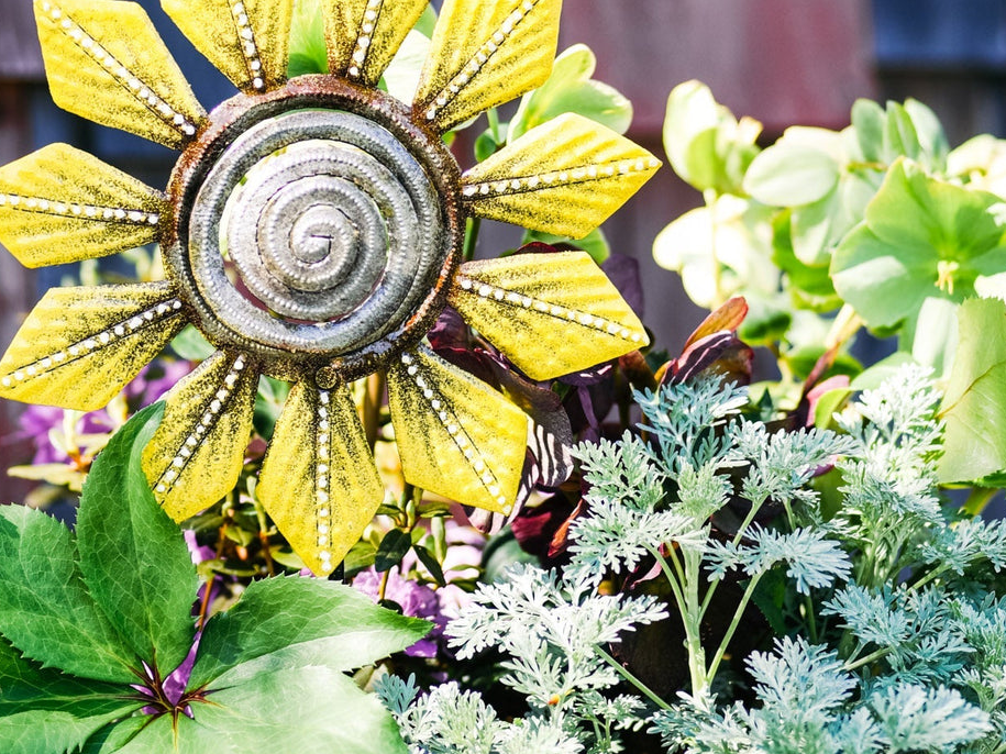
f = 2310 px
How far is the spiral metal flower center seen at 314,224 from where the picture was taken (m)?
The depth is 0.573 m.
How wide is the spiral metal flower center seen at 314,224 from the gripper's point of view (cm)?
roughly 7.6 cm
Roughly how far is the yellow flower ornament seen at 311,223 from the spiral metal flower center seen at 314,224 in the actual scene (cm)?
Looks like 0.1 cm.
